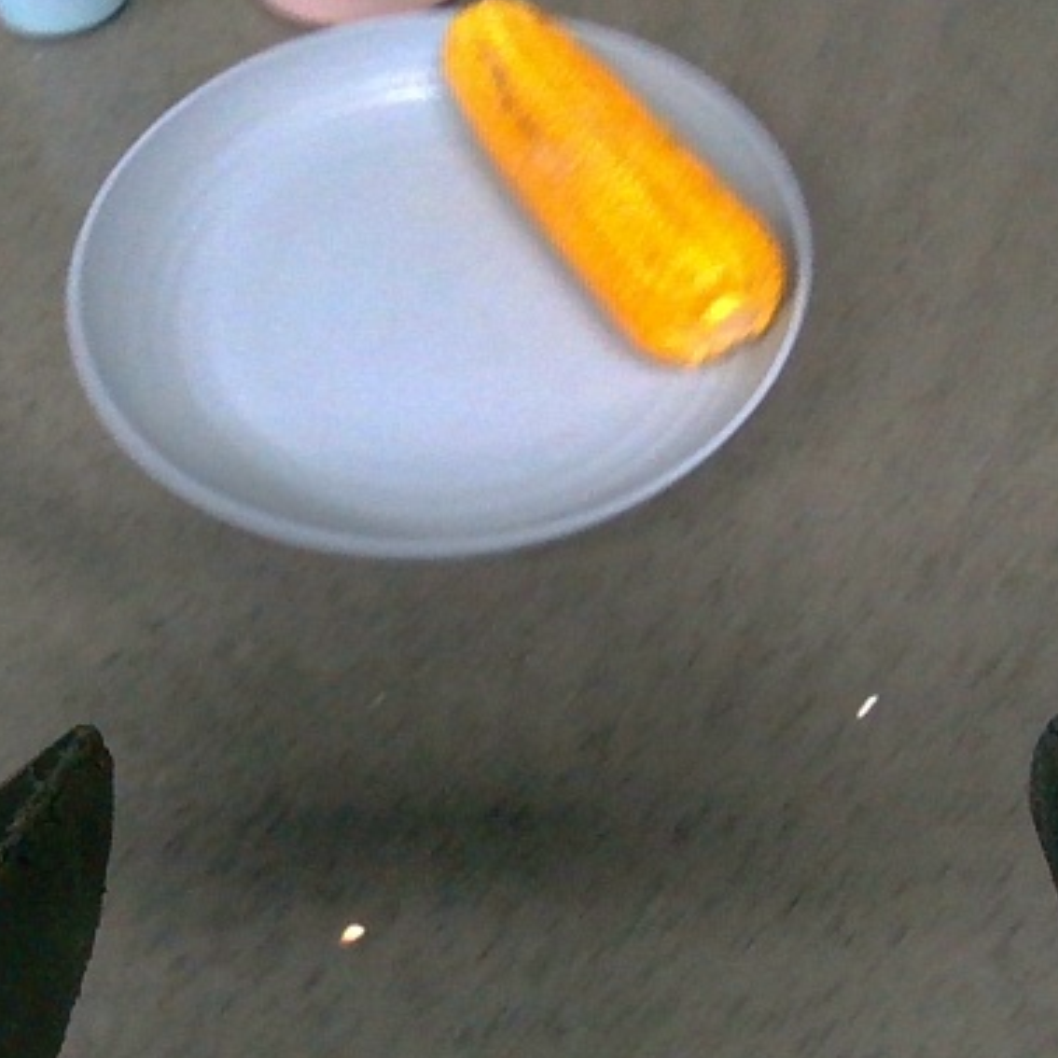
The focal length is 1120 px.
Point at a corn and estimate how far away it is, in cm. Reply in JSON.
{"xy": [678, 258], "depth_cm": 30.9}
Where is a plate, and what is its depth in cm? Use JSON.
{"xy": [337, 342], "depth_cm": 35.1}
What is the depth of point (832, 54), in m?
0.43
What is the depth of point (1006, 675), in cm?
28.7
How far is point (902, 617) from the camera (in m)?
0.30
